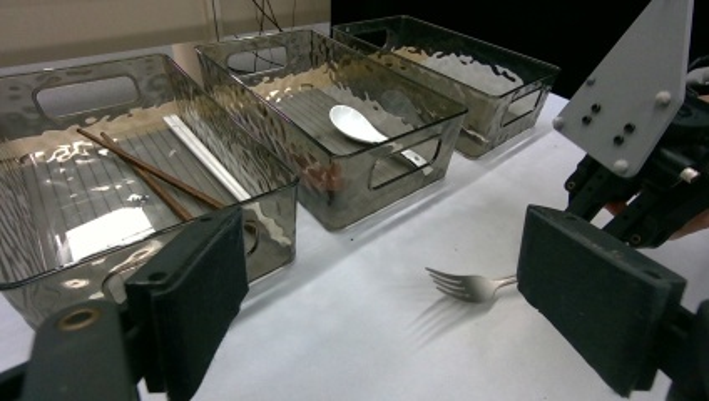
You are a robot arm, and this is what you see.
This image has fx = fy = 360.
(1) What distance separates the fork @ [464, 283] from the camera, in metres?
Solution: 0.27m
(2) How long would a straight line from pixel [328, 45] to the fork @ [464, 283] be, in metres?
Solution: 0.33m
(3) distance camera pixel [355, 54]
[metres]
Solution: 0.42m
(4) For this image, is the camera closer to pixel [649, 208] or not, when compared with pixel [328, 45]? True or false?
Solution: true
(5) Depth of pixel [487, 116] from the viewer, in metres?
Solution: 0.37m
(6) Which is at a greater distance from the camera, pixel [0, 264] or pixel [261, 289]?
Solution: pixel [261, 289]
